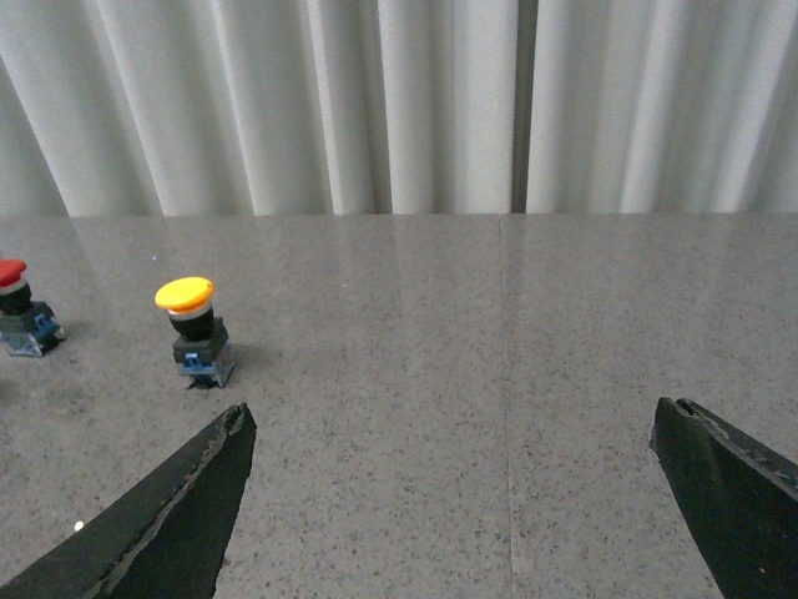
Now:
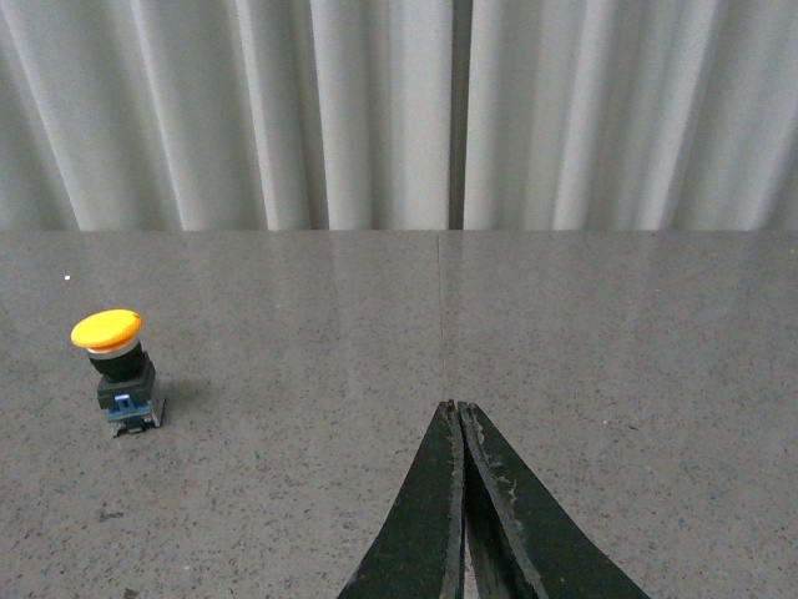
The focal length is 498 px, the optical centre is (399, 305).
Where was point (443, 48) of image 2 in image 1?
[508, 29]
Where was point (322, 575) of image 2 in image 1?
[384, 532]
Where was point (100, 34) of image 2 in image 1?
[183, 32]
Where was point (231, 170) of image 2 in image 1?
[300, 157]
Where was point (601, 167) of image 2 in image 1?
[674, 147]
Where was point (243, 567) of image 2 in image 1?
[313, 519]
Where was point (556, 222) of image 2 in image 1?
[624, 205]
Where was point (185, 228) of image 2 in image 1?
[257, 213]
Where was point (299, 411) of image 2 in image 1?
[364, 383]
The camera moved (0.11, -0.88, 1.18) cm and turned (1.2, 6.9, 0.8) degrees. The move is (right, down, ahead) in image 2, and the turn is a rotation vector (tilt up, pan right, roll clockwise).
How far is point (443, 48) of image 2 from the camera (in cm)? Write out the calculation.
Match in image 1: (508, 29)
Lens distortion: small
Without the rotation = (508, 29) rotated by (-1.2, -6.9, -0.8) degrees = (442, 46)
Parallax in y = 46 - 48 = -2 px, too small to triangulate
Depth by eye ≈ 54.7 cm
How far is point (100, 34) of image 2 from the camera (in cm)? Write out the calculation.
Match in image 1: (183, 32)
Lens distortion: small
Without the rotation = (183, 32) rotated by (-1.2, -6.9, -0.8) degrees = (106, 32)
Parallax in x = 106 - 100 = 6 px, too small to triangulate
Depth by eye ≈ 55.6 cm
